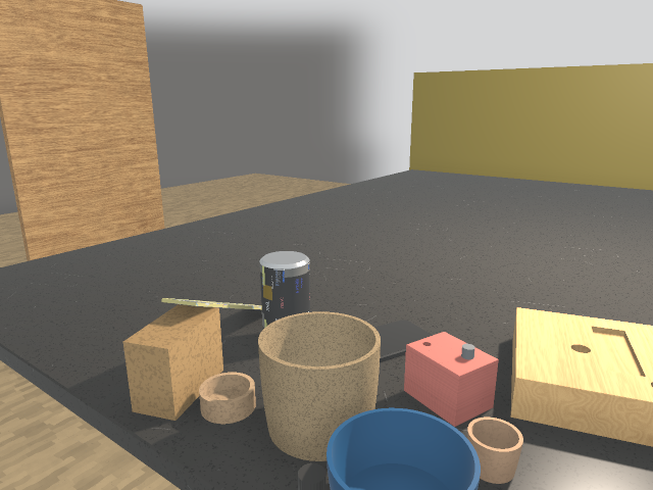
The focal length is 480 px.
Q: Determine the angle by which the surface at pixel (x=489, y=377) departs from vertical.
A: 0°
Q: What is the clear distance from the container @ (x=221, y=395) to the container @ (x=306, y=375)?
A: 2.0 centimetres
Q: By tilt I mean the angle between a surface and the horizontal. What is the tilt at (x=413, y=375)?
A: 90°
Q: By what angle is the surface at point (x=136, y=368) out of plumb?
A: 0°
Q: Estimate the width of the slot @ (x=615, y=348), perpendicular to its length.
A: 3.7 centimetres
